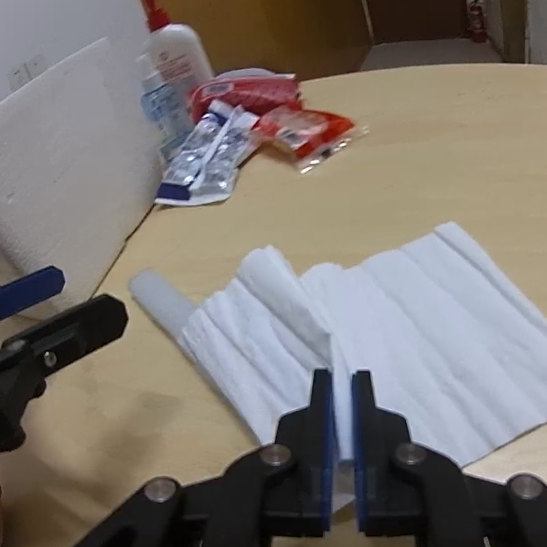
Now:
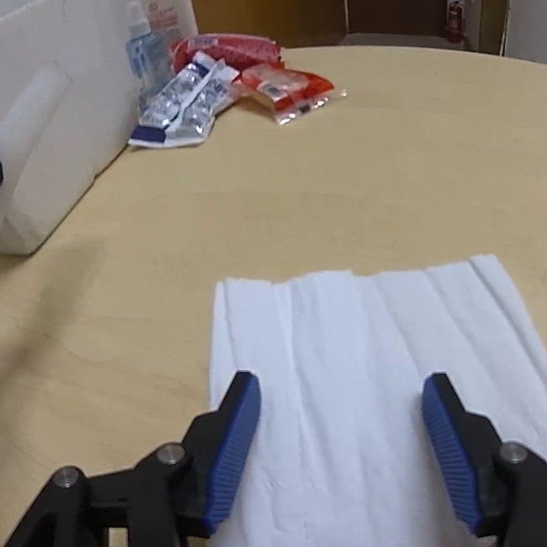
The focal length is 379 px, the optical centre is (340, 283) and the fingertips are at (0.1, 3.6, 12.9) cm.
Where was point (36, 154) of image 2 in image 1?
[61, 228]
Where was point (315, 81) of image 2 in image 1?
[335, 121]
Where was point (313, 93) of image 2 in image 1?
[333, 135]
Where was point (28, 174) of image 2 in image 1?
[56, 246]
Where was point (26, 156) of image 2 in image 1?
[51, 232]
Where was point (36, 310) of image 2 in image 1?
[79, 383]
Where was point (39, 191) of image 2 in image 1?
[70, 262]
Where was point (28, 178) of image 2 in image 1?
[57, 250]
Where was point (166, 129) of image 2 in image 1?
[189, 186]
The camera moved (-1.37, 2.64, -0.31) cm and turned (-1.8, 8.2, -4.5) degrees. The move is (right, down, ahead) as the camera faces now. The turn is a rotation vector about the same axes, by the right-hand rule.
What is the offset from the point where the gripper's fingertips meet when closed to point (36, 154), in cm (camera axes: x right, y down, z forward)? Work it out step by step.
Same point in image 1: (61, 228)
Lens distortion: too large to triangulate
Depth by eye ≈ 18.6 cm
Right of the camera ≈ -20.9 cm
Down from the camera ≈ -8.8 cm
From the fingertips = (right, down, depth) - fingertips = (-20.9, -8.8, 18.6) - (0.1, 3.6, 12.9) = (-21.0, -12.4, 5.7) cm
Between the fingers? no
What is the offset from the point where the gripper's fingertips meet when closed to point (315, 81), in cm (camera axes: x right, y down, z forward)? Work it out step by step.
Same point in image 1: (335, 121)
Lens distortion: too large to triangulate
Depth by eye ≈ 29.3 cm
Right of the camera ≈ -2.1 cm
Down from the camera ≈ -17.4 cm
From the fingertips = (right, down, depth) - fingertips = (-2.1, -17.4, 29.3) - (0.1, 3.6, 12.9) = (-2.2, -21.0, 16.4) cm
Between the fingers? no
